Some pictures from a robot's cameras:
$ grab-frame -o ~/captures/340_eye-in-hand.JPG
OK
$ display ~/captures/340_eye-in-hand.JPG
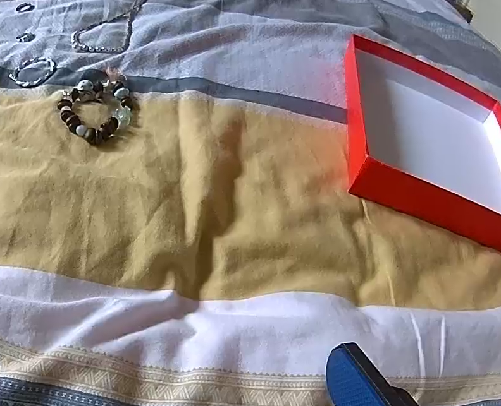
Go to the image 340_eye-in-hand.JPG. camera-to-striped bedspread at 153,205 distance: 9 in
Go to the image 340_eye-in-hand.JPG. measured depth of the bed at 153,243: 8 in
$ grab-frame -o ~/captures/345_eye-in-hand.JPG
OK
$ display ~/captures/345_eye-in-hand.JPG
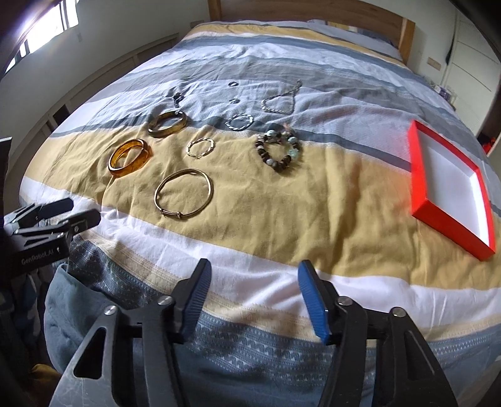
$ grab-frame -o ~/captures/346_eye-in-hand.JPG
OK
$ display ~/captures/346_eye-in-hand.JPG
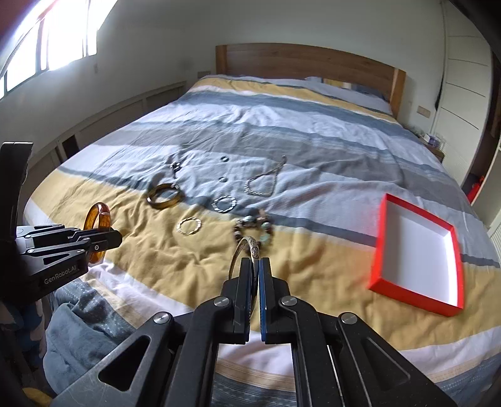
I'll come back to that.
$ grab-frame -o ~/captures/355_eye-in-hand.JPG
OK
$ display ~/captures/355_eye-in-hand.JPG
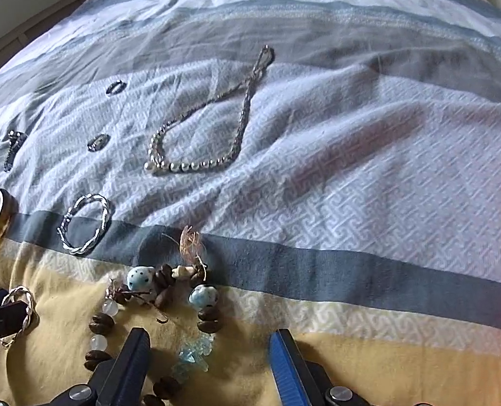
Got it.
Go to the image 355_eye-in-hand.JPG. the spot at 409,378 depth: 4 in
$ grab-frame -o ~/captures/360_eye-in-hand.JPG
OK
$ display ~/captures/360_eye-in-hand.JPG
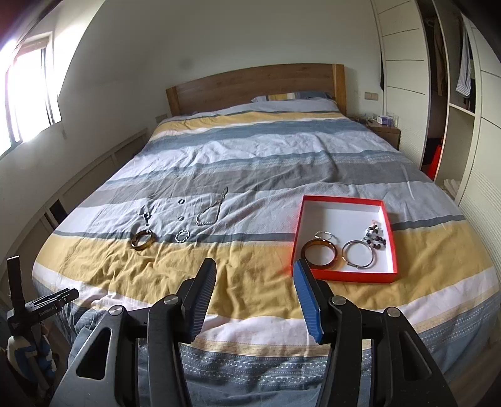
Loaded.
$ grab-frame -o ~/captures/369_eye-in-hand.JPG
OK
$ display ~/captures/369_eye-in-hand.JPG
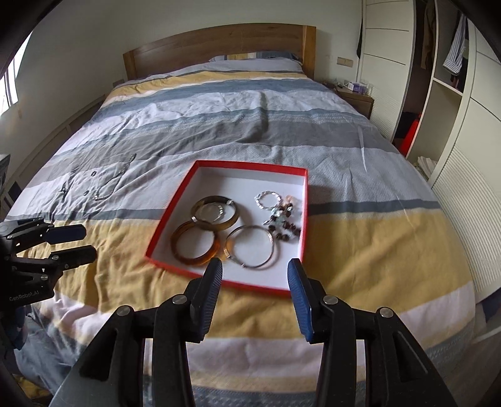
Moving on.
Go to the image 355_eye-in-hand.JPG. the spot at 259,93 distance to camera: 9 in
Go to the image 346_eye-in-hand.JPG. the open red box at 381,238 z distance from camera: 10 in
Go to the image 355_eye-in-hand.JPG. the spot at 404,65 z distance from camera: 9 in
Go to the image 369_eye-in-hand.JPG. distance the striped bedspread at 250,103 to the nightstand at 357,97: 49 in
